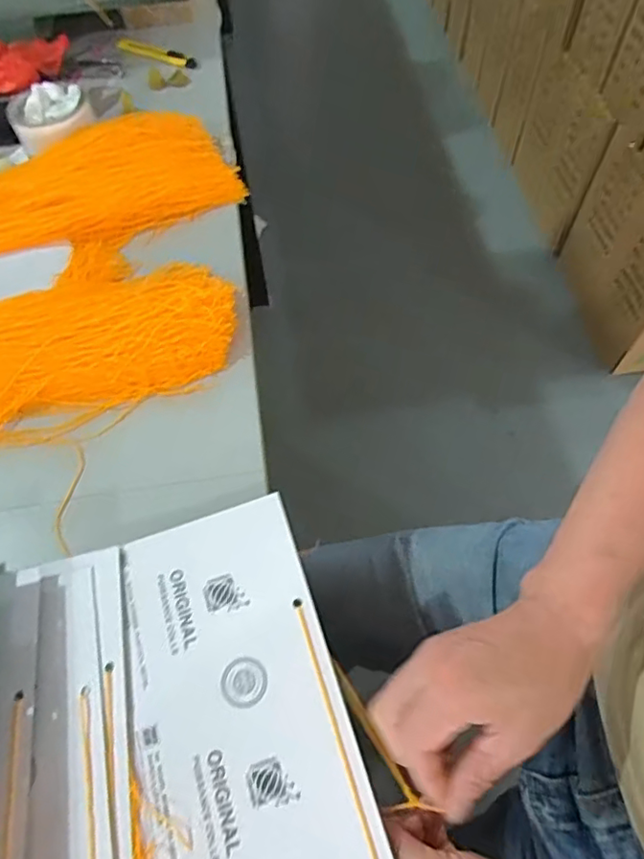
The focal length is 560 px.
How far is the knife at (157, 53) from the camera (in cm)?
73.3
